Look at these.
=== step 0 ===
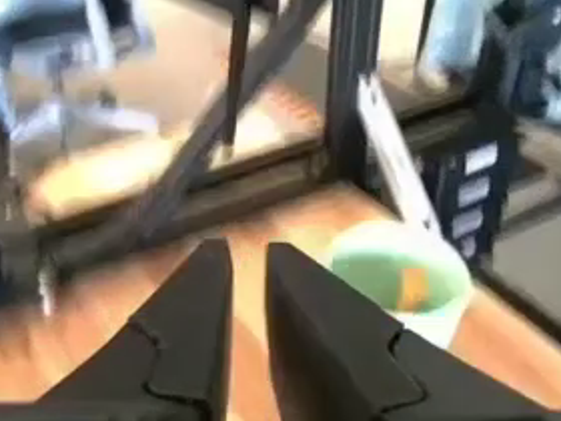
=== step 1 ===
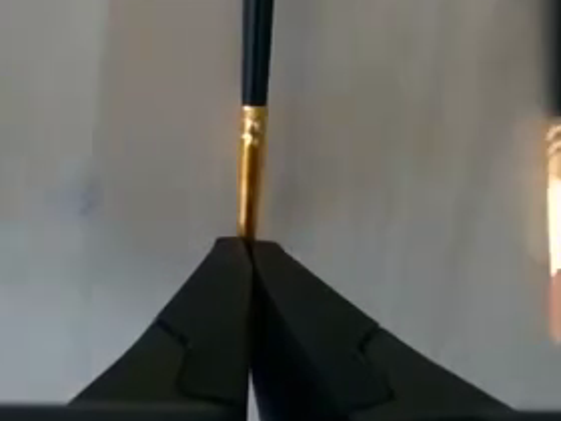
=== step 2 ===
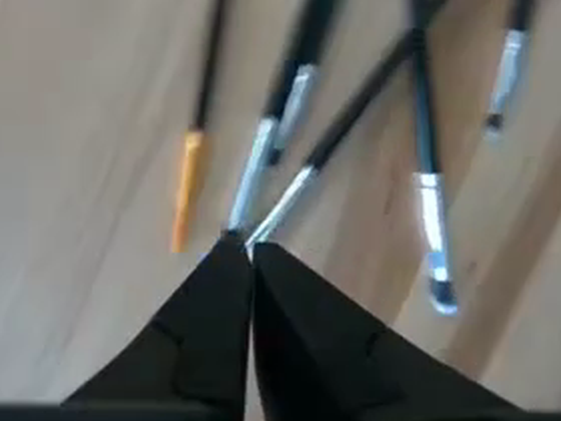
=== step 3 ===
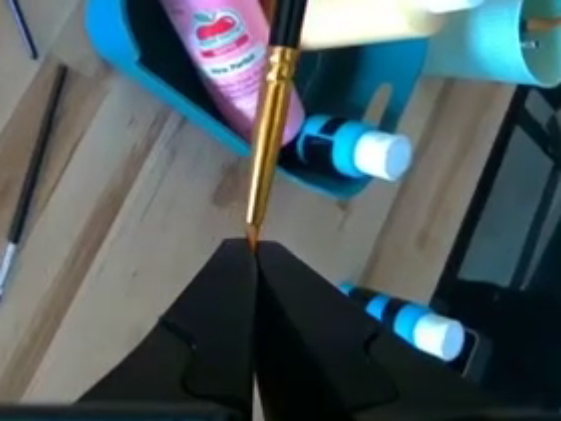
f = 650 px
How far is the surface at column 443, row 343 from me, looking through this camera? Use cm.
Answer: I'd estimate 45 cm.
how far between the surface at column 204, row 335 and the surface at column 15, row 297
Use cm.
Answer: Around 32 cm, point to point.
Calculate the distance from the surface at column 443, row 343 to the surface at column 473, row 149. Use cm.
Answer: It comes to 23 cm.
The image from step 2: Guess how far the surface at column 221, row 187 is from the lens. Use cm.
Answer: Its depth is about 23 cm.
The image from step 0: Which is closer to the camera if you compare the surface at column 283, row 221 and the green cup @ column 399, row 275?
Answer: Looks like the green cup @ column 399, row 275.
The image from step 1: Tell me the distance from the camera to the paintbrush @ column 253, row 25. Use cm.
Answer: Looks like 10 cm.
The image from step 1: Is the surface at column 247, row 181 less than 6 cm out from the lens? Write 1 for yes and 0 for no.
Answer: 0
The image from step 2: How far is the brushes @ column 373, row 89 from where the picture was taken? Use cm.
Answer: Around 23 cm.
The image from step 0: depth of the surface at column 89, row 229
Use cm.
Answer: It's roughly 56 cm from the lens.
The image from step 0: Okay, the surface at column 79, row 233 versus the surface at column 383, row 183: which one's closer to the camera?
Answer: The surface at column 79, row 233 is the nearer one.
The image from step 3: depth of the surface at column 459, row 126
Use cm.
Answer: It's 60 cm away.
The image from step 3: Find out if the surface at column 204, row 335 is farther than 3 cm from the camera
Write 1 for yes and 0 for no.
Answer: 1
